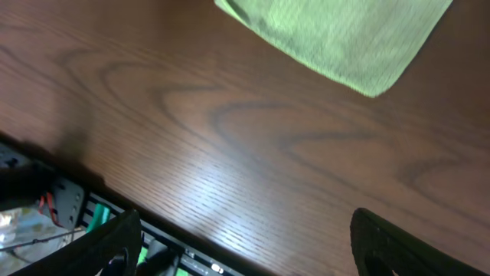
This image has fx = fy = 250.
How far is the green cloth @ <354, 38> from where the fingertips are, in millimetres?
Approx. 275 millimetres

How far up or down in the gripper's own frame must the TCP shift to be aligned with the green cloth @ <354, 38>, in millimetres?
Up 56 millimetres

